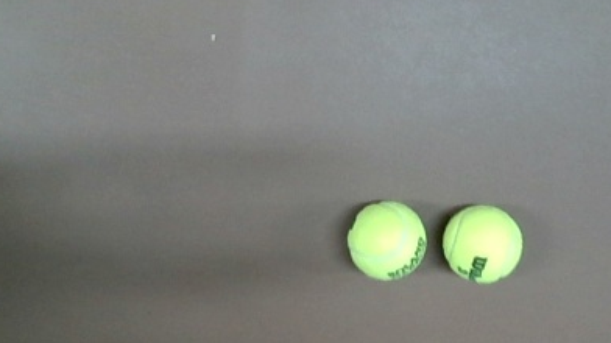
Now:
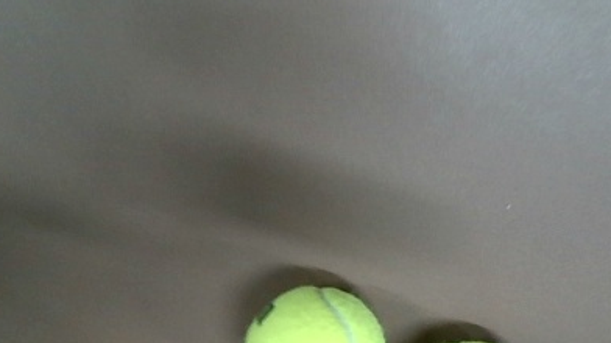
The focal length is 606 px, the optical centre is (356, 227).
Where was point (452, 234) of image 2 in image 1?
[439, 157]
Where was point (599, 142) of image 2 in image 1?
[495, 83]
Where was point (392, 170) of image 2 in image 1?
[396, 133]
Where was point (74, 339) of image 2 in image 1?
[255, 287]
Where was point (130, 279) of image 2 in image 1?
[278, 241]
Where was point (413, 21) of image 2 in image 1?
[381, 56]
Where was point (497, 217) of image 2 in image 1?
[459, 139]
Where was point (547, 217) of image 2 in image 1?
[485, 131]
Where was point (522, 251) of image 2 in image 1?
[479, 154]
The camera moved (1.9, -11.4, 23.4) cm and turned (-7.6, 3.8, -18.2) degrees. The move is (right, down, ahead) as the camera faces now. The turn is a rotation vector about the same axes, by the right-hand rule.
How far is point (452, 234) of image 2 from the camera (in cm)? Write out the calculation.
Match in image 1: (439, 157)
Lens distortion: small
Corrected for the turn = (439, 157) rotated by (7.6, -3.8, 18.2) degrees = (431, 100)
Disparity in y = 100 − 234 = -134 px
Pixels from centre = 100 − 227 = -127 px
Depth = (focal length × move down − pixels from centre × move ahead) / disparity = (606 × (-11.4) − (-127) × 23.4) / (-134) = (-6908.4 − (-2971.8)) / (-134) = -3936.6 / (-134) = 29.4 cm
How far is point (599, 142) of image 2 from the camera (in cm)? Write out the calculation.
Match in image 1: (495, 83)
Lens distortion: small
Corrected for the turn = (495, 83) rotated by (7.6, -3.8, 18.2) degrees = (509, 45)
Disparity in y = 45 − 142 = -97 px
Pixels from centre = 45 − 227 = -182 px
Depth = (focal length × move down − pixels from centre × move ahead) / disparity = (606 × (-11.4) − (-182) × 23.4) / (-97) = (-6908.4 − (-4258.8)) / (-97) = -2649.6 / (-97) = 27.3 cm
